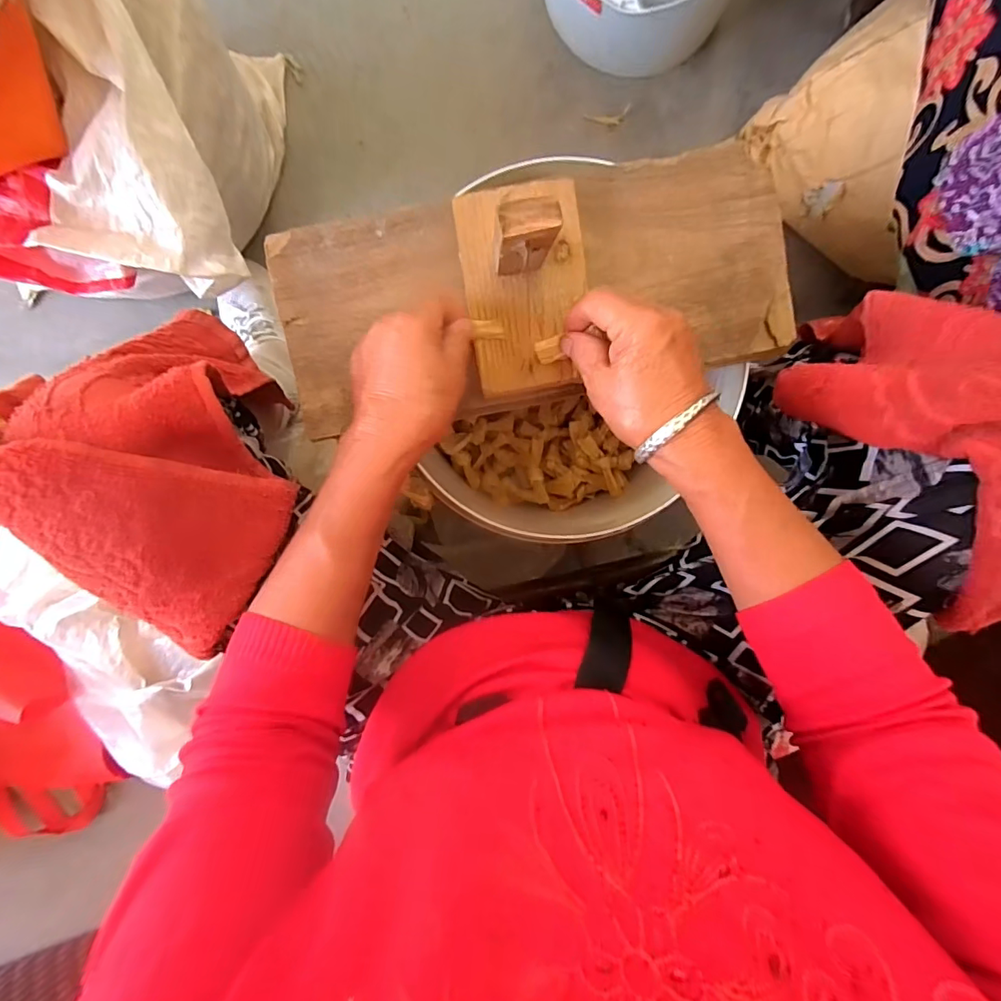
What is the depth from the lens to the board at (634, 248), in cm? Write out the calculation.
Edges: (287, 343), (783, 241)
Real span across the view ≈ 38.3 cm
Span in the image = √((783 - 287)² + (343 - 241)²) = 506 px
Focal length ≈ 490 px
Depth = focal length × real span / span in the image = 490 × 38.3 / 506 = 37.1 cm
